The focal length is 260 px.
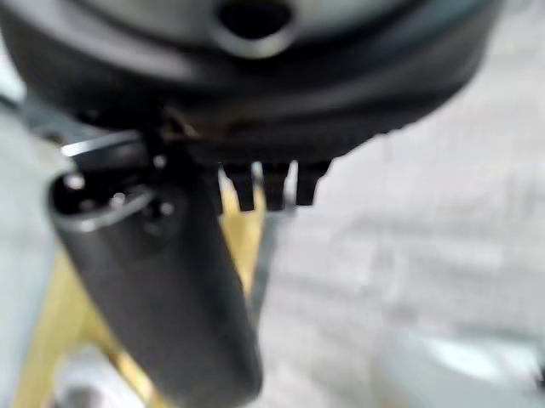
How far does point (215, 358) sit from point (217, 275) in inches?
1.07

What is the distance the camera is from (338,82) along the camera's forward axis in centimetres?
5.1

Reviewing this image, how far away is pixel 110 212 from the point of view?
0.161 ft

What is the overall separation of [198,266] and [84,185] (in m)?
0.030

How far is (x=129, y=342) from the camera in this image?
0.217 feet

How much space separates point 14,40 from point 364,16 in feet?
0.193

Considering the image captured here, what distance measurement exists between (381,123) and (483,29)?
2.4 cm

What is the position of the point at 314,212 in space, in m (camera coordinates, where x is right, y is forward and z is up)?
(0.100, 0.590, -0.003)

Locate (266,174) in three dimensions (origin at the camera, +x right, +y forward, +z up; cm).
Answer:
(-0.2, 12.3, 1.8)

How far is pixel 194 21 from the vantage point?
41 millimetres

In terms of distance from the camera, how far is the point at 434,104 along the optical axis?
0.061 metres

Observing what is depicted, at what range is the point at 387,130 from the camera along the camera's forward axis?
0.064 m

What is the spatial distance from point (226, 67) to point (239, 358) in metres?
0.080

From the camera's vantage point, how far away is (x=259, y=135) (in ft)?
0.198

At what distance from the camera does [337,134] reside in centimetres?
6.4

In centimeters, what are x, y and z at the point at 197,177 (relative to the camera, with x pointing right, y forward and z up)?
(-1.8, 6.3, 0.8)

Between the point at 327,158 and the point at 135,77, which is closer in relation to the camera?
the point at 135,77

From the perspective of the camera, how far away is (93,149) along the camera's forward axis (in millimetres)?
53

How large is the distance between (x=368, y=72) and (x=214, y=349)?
8.0 cm
